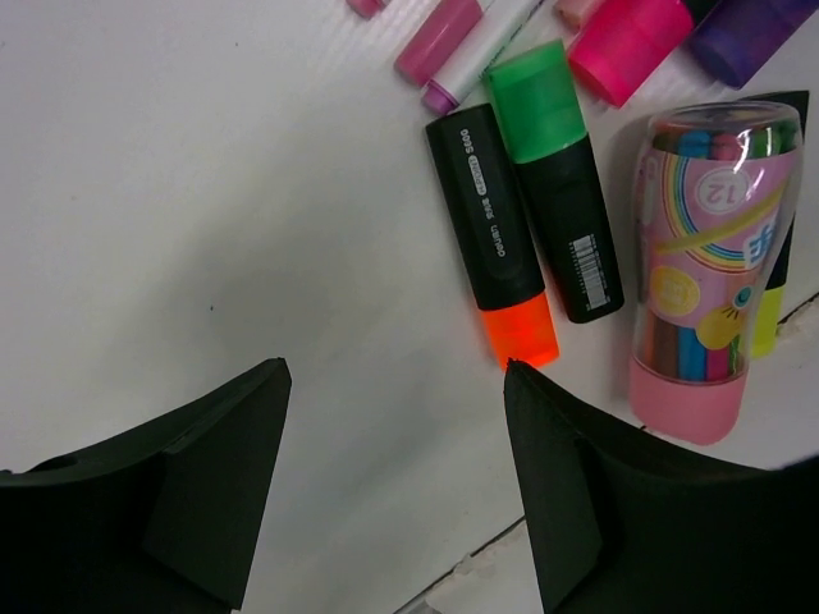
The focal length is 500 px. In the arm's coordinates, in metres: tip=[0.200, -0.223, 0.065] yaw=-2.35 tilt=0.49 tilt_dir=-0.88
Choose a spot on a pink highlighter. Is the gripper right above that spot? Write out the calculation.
Pink highlighter: pixel (439, 35)
Where the gripper would land: (389, 298)
Gap right in the picture ~ 0.019 m
Gap up in the picture ~ 0.095 m
Picture right, in the arm's axes = (cos(yaw), sin(yaw)) = (cos(-2.35), sin(-2.35)) = (-0.703, -0.711)
Picture up, in the arm's axes = (-sin(yaw), cos(yaw)) = (0.711, -0.703)
Move = gap right * picture right + gap up * picture up = 0.019 * (-0.703, -0.711) + 0.095 * (0.711, -0.703) = (0.054, -0.080) m
Goal = tip + move = (0.200, -0.223) + (0.054, -0.080) = (0.254, -0.303) m
Length of the move = sqrt(0.054**2 + (-0.080)**2) = 0.097 m
Lined up (within 0.02 m)? 0.097 >= 0.02, so no
